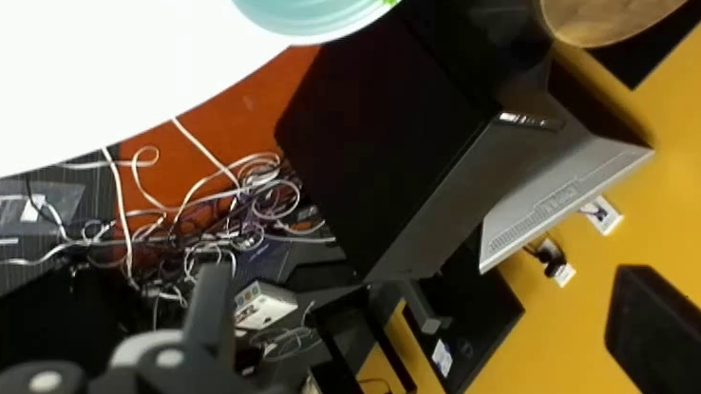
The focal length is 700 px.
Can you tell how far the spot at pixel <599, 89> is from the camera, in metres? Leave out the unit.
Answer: 1.732
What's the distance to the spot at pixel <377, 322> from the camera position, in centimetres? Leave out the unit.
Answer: 277.0
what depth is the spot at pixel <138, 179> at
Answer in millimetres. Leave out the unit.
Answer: 1438
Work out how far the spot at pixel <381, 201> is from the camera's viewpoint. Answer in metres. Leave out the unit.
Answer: 1.391
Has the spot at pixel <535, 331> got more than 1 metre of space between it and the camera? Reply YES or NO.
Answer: YES.
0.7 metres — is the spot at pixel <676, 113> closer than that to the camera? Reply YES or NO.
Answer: NO.
